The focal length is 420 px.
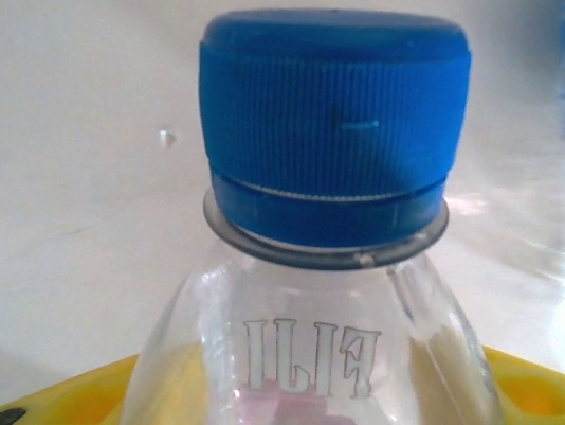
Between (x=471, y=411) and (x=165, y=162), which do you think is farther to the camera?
(x=165, y=162)

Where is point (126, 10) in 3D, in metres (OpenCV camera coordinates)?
(-0.043, -0.056, 0.116)

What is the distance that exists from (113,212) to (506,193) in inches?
5.05

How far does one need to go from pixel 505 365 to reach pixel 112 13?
0.422 feet

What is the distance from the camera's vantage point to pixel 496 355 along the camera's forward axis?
0.078 m

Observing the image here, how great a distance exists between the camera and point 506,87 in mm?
116

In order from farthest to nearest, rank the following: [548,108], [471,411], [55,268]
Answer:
1. [55,268]
2. [548,108]
3. [471,411]

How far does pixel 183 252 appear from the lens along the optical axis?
0.146 meters

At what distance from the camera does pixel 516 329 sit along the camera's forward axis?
0.148 m

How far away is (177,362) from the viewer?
0.081m

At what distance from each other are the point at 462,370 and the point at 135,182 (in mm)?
109

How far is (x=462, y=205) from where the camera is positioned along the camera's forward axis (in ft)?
0.429

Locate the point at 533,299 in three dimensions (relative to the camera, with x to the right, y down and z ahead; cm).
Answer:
(8.9, 3.1, 14.3)

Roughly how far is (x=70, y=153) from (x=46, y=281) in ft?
0.171

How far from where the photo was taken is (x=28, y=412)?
0.065m

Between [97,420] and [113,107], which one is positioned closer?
[97,420]

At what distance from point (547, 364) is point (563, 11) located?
0.124 m

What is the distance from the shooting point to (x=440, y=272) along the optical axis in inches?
5.55

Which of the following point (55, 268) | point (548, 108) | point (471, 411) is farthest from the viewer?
point (55, 268)

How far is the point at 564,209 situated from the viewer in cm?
12.9

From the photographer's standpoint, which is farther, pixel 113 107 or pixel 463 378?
pixel 113 107

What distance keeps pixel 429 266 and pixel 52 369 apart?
0.503 ft

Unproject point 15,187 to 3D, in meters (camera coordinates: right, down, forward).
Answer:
(-0.088, -0.008, 0.141)
